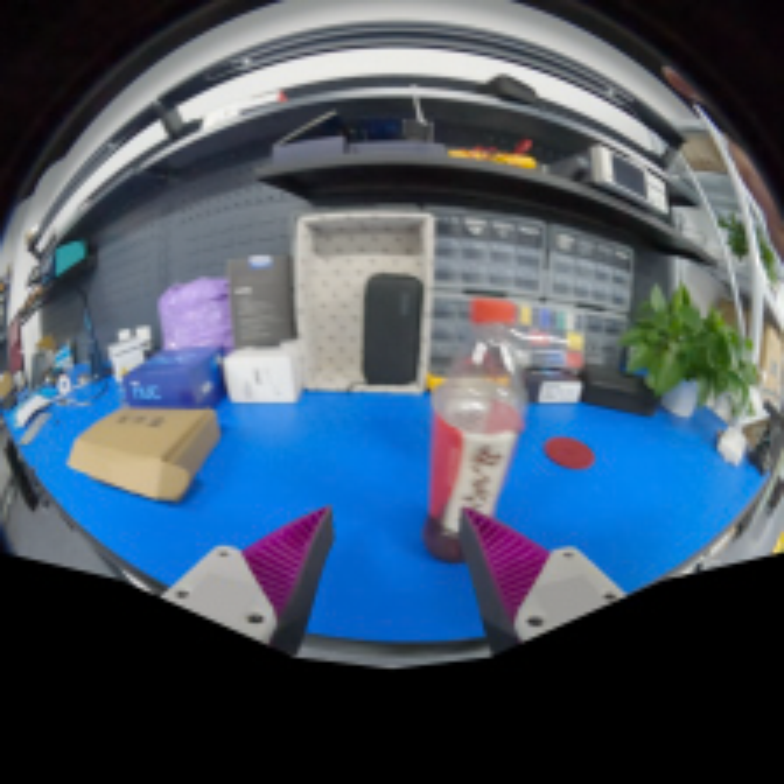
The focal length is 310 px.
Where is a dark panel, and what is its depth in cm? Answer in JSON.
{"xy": [369, 302], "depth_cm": 54.4}
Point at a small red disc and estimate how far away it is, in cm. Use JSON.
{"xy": [575, 449], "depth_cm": 41.6}
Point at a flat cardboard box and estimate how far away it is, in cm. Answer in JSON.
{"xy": [145, 449], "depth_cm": 28.0}
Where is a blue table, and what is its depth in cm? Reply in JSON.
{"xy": [316, 474], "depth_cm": 37.6}
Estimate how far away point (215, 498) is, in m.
0.311
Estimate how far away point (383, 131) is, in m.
0.493
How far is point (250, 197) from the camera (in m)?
0.669
